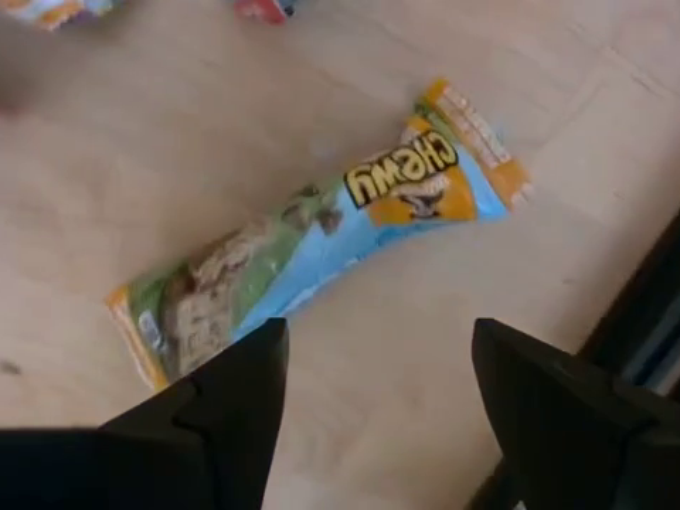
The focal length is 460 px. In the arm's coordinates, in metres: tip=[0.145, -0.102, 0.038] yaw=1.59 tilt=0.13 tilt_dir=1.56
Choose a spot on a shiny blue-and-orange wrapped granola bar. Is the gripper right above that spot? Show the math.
Shiny blue-and-orange wrapped granola bar: at (322, 234)
Spot straight below the gripper: (350, 263)
Gap right in the picture ≈ -0.011 m
Gap up in the picture ≈ 0.015 m
Picture right, in the arm's axes = (cos(yaw), sin(yaw)) = (cos(1.59), sin(1.59)) = (-0.019, 1.000)
Picture up, in the arm's axes = (-sin(yaw), cos(yaw)) = (-1.000, -0.019)
Move = gap right · picture right + gap up · picture up = -0.011 · (-0.019, 1.000) + 0.015 · (-1.000, -0.019) = (-0.015, -0.011) m
Target = tip + move = (0.145, -0.102) + (-0.015, -0.011) = (0.130, -0.113) m
Length of the move = √((-0.015)² + (-0.011)²) = 0.019 m
Lined up (within 0.02 m)? 0.019 < 0.02, so yes
